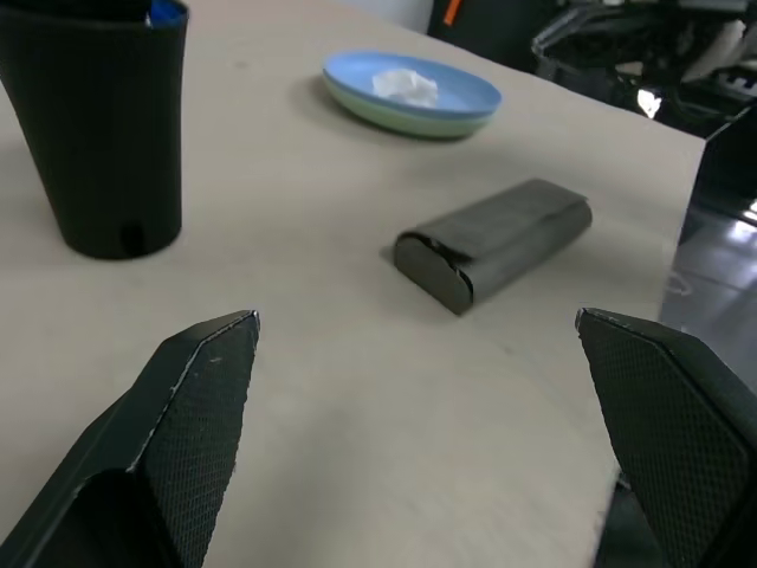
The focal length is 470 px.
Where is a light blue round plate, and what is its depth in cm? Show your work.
Position in the image: (465, 95)
Endpoints: (326, 63), (498, 106)
Span in pixels = √((498 - 326)² + (106 - 63)²) = 177 px
True span ≈ 17.2 cm
Depth = focal length · true span / span in pixels = 470 · 17.2 / 177 = 45.7 cm
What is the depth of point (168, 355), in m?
0.071
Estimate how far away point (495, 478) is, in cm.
17.7
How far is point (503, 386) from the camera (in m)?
0.213
